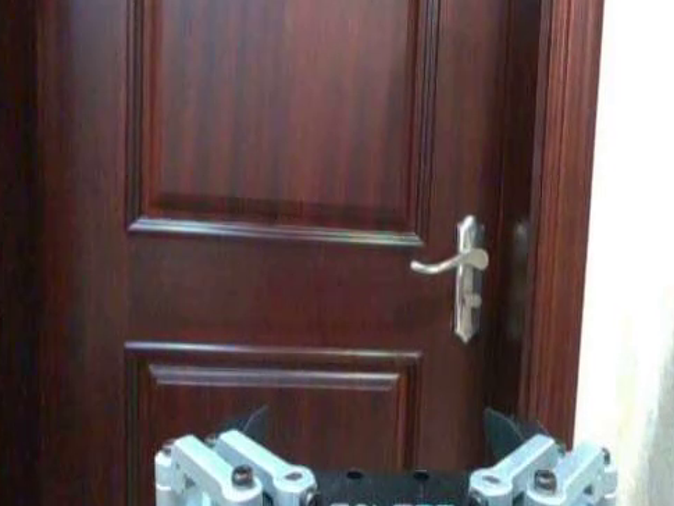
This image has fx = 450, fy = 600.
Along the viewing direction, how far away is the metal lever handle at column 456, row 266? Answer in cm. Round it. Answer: 74cm
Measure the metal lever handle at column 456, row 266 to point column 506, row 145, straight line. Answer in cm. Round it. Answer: 16cm
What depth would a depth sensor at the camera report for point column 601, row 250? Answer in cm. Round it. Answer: 65cm
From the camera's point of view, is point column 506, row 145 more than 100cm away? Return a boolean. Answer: false
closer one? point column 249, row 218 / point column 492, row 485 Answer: point column 492, row 485
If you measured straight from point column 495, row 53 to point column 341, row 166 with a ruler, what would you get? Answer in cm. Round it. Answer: 28cm
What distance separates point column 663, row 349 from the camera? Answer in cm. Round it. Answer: 67cm
